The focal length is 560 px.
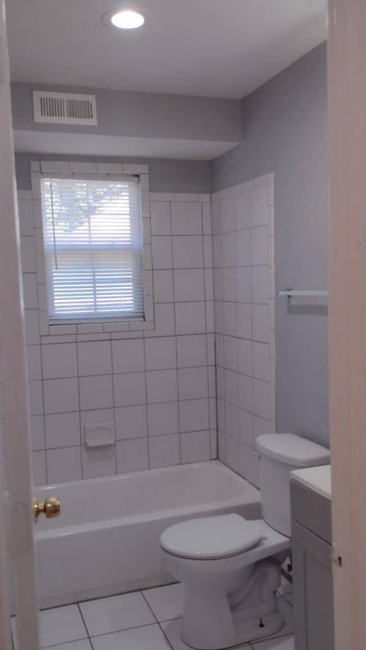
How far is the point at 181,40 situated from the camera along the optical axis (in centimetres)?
227

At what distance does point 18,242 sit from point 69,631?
2181 mm

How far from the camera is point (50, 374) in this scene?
3.22 metres

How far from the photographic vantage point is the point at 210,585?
2.25 metres

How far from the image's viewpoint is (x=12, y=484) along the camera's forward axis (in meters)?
0.87

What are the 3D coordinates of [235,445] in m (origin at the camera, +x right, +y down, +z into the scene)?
(0.31, 0.72, 3.33)

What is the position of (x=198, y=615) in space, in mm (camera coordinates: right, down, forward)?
(65, 1199, 2286)

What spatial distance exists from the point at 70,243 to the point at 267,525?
1.88 metres

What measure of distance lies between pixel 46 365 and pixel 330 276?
2.41 meters

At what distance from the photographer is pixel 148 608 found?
103 inches

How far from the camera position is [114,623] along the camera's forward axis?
250cm

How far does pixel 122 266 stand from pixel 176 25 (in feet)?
4.92

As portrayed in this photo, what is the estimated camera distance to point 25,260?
124 inches

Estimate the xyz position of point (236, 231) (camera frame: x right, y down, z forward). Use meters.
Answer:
(0.30, -0.52, 3.16)

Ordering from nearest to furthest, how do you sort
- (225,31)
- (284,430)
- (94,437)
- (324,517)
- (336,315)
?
(336,315)
(324,517)
(225,31)
(284,430)
(94,437)

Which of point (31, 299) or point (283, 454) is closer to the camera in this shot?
point (283, 454)

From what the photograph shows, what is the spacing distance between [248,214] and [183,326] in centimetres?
85

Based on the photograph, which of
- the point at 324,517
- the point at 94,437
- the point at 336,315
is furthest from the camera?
the point at 94,437

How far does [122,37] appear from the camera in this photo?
2241 millimetres

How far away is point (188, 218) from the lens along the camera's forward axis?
3454mm

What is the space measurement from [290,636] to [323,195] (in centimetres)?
185

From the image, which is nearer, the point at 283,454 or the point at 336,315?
the point at 336,315

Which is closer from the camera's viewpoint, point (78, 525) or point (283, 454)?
point (283, 454)
